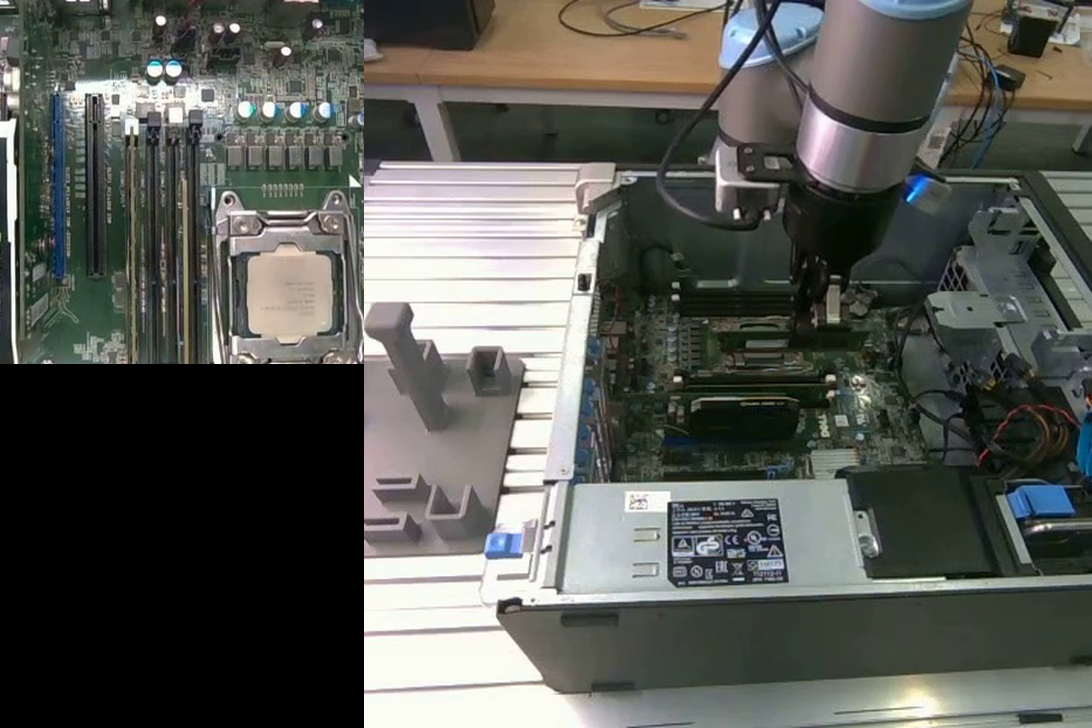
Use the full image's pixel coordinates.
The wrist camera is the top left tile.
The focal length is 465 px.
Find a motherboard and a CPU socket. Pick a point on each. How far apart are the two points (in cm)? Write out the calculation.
Motherboard: pixel (76, 60), depth ≈ 23.5 cm
CPU socket: pixel (288, 292), depth ≈ 23.0 cm
Difference in the image plane ≈ 15.8 cm
Depth difference = 23.5 - 23.0 = 0.5 cm
Total distance = sqrt(difference in the image plane^2 + depth difference^2) = sqrt(15.8^2 + 0.5^2) = 15.8 cm
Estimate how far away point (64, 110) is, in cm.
23.4
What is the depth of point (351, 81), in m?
0.242
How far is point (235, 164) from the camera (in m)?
0.233
